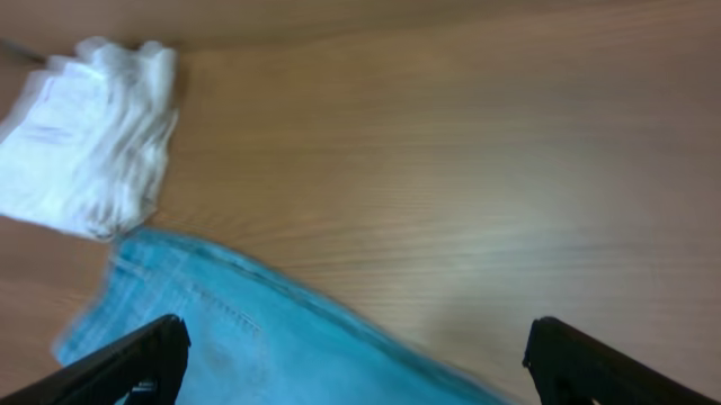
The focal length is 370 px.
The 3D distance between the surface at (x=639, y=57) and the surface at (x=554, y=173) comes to 145 mm.
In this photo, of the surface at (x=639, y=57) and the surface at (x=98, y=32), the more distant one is the surface at (x=98, y=32).
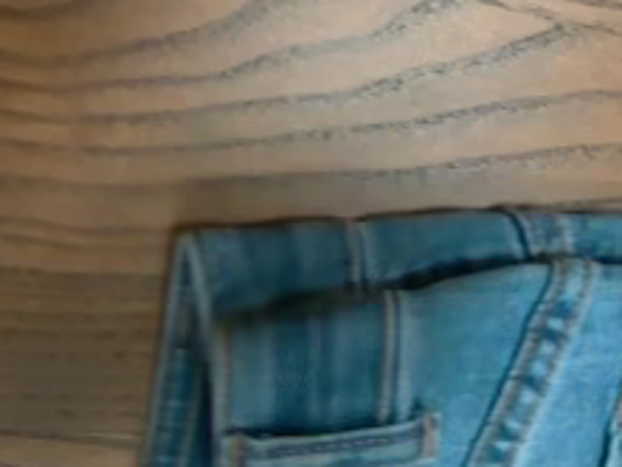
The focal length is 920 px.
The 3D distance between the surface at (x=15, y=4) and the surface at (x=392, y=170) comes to 92 mm.
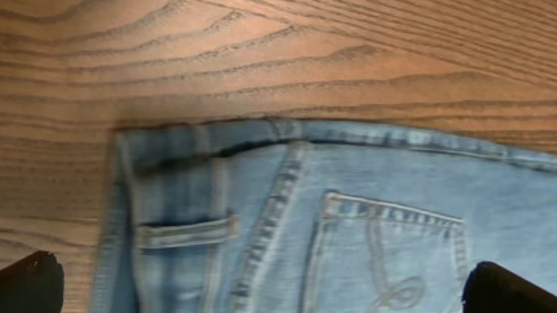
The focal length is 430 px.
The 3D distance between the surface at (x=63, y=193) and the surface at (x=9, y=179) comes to 25 mm.
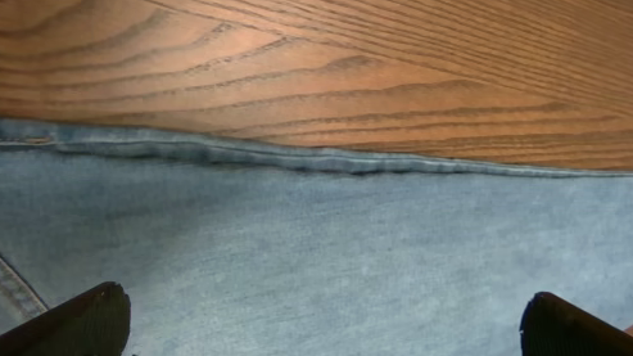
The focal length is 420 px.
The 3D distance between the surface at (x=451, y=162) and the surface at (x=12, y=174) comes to 257 mm.
